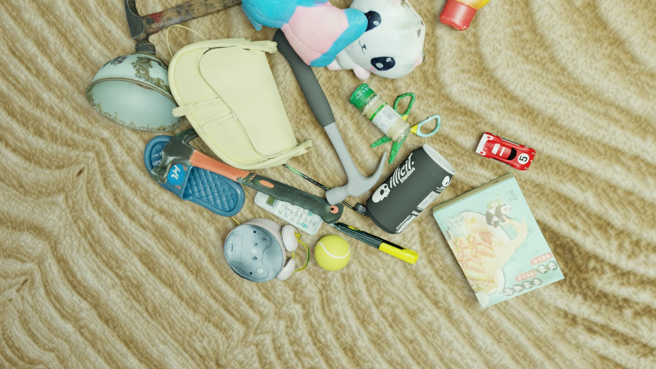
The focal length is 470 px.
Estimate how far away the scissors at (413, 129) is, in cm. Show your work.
Opposite edges: (414, 94), (371, 146)
Real size across the line of sight ≈ 11.4 cm
Apparent size = √((414 − 371)² + (146 − 94)²) = 67 px
Depth = focal length × real size ÷ apparent size = 470 × 11.4 ÷ 67 = 80.0 cm
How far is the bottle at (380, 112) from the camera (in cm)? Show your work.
Opposite edges: (355, 89), (405, 136)
Real size across the line of sight ≈ 11.3 cm
Apparent size = √((405 − 355)² + (136 − 89)²) = 69 px
Depth = focal length × real size ÷ apparent size = 470 × 11.3 ÷ 69 = 77.0 cm
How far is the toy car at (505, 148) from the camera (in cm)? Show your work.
Opposite edges: (479, 141), (531, 161)
Real size across the line of sight ≈ 9.0 cm
Apparent size = √((531 − 479)² + (161 − 141)²) = 56 px
Depth = focal length × real size ÷ apparent size = 470 × 9.0 ÷ 56 = 75.5 cm
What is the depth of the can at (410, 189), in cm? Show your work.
Opposite edges: (442, 156), (375, 223)
Real size across the line of sight ≈ 15.8 cm
Apparent size = √((442 − 375)² + (223 − 156)²) = 95 px
Depth = focal length × real size ÷ apparent size = 470 × 15.8 ÷ 95 = 78.2 cm
